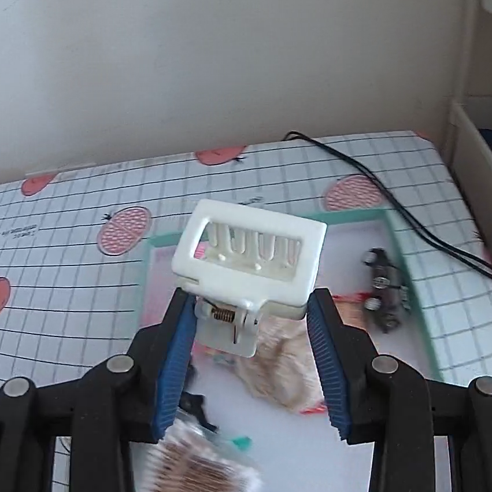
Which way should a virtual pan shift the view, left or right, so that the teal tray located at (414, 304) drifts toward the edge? left
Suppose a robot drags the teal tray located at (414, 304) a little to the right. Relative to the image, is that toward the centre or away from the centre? away from the centre
